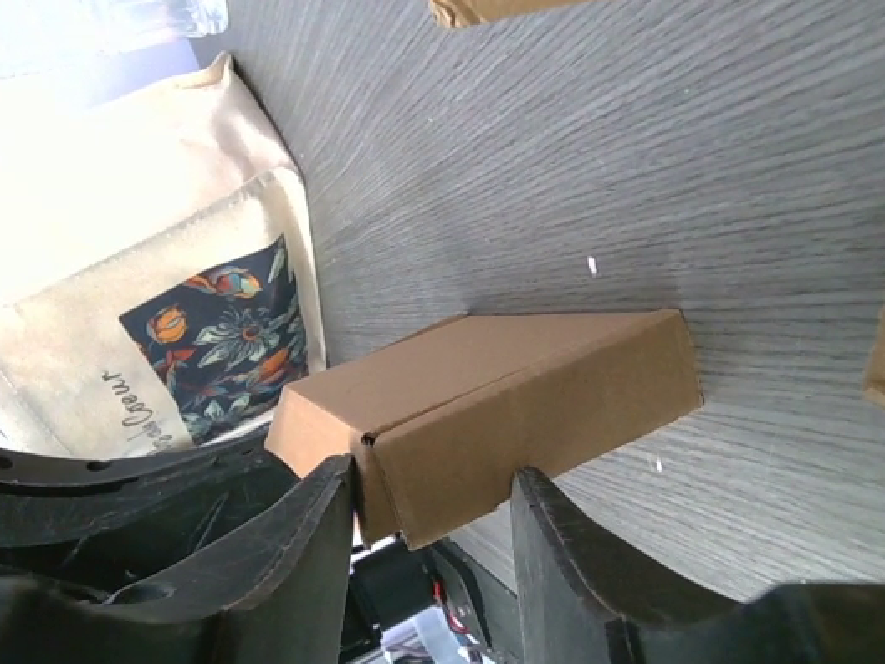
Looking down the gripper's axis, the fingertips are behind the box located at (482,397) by 0.9 centimeters.
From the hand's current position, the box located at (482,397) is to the right.
